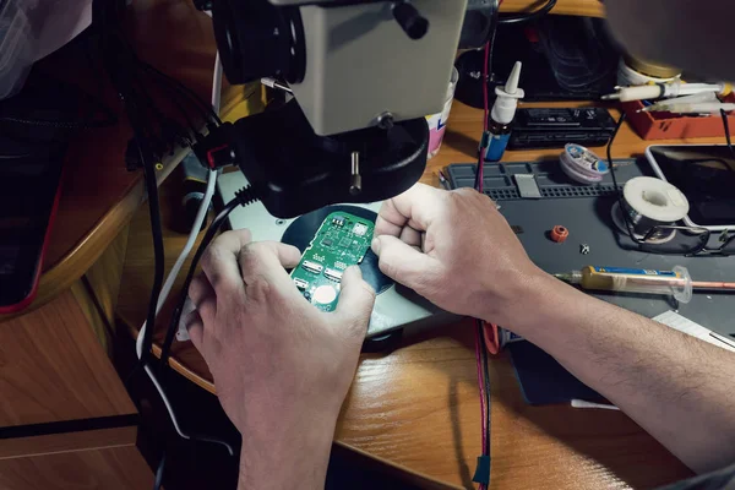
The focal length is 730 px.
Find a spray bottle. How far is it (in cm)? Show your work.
Pixel: (504, 115)
Opposite edges: (491, 161), (517, 61)
Size in the image = √((517 - 491)² + (161 - 61)²) = 103 px
Physical size ≈ 10.8 cm
Distance from the camera = focal length × physical size / size in the image = 730 × 10.8 / 103 = 76.5 cm
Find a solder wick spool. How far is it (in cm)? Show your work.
Pixel: (651, 207)
Opposite edges: (613, 207), (689, 208)
Size in the image = √((689 - 613)² + (208 - 207)²) = 76 px
Physical size ≈ 7.6 cm
Distance from the camera = focal length × physical size / size in the image = 730 × 7.6 / 76 = 73.0 cm
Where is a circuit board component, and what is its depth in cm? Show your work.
Pixel: (332, 257)
Opposite edges: (308, 299), (355, 216)
Size in the image = √((355 - 308)² + (299 - 216)²) = 95 px
Physical size ≈ 8.6 cm
Distance from the camera = focal length × physical size / size in the image = 730 × 8.6 / 95 = 66.1 cm
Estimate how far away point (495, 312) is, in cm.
62.0
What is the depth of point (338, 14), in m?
0.42
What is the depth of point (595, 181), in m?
0.79
